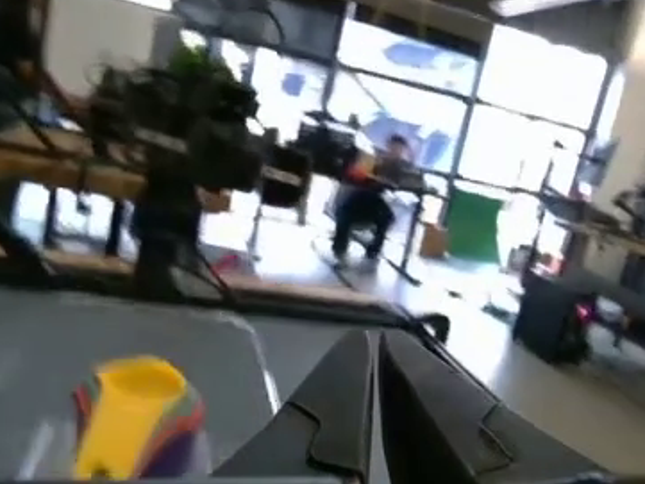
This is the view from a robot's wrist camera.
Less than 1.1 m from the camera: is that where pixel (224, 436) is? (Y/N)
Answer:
Y
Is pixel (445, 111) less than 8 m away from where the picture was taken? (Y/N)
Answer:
Y
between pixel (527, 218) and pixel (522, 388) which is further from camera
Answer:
pixel (527, 218)
